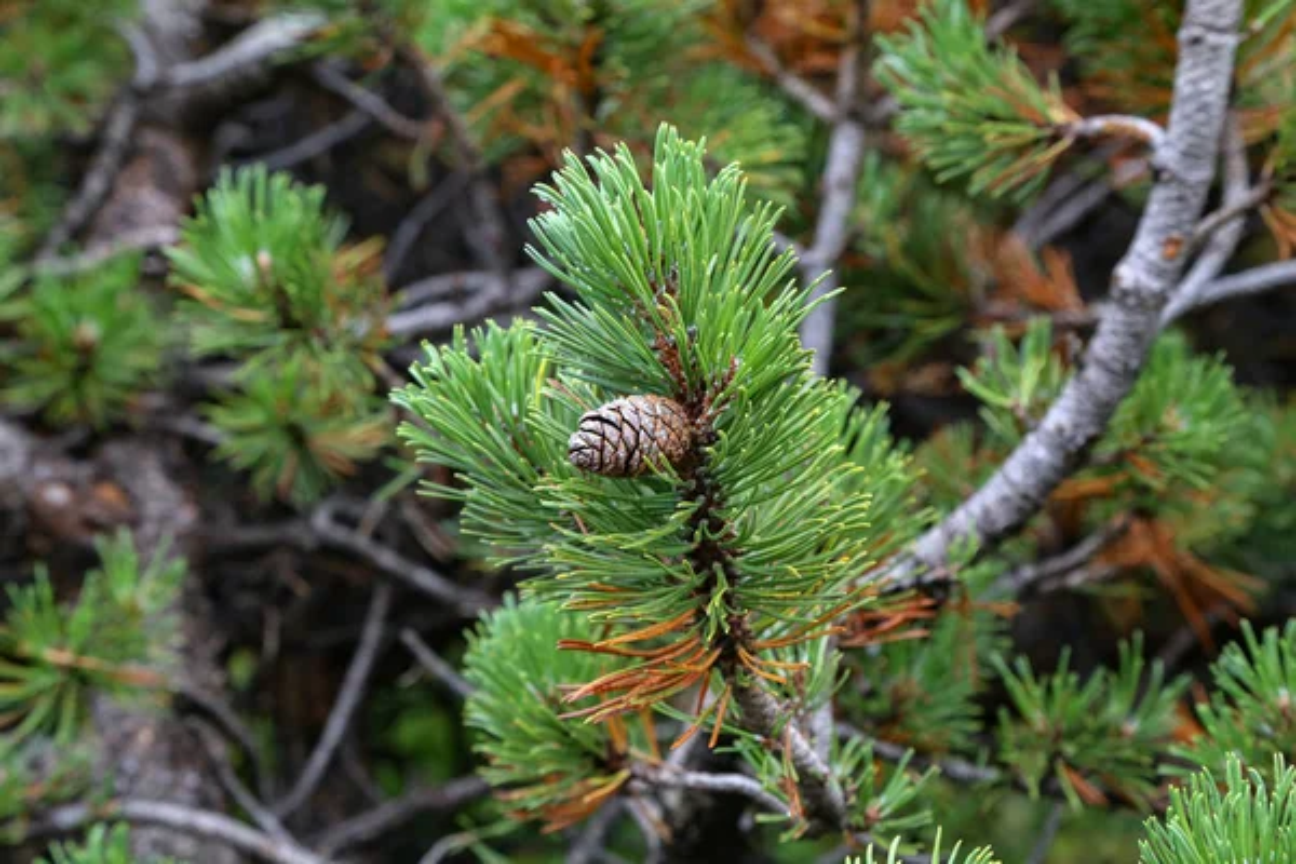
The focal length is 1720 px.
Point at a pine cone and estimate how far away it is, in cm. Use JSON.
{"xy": [631, 437], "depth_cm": 47.7}
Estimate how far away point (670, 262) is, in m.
0.49
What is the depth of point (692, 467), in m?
0.50
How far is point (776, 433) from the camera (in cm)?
49.8
